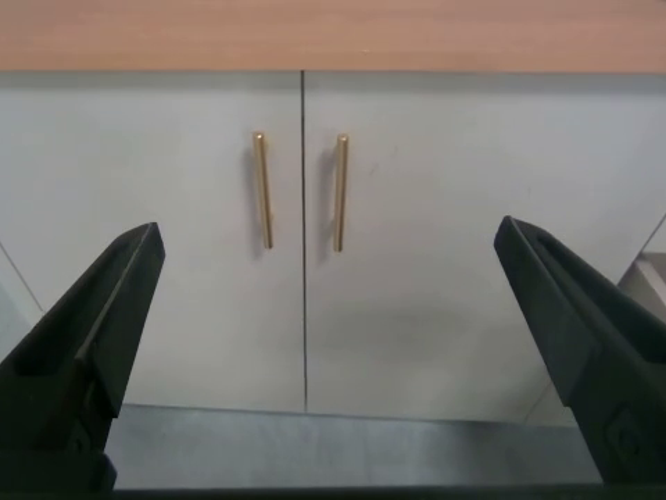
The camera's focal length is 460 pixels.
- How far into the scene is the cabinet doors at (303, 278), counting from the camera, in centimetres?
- About 54.4 cm.
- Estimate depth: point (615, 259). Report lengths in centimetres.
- Roughly 53.2 cm from the viewpoint.
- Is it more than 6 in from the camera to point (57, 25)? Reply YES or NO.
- YES
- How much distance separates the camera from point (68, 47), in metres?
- Close to 0.349 m.
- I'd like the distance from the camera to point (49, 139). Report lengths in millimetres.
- 415 mm from the camera.
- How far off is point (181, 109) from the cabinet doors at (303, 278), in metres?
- Looks like 0.240 m.
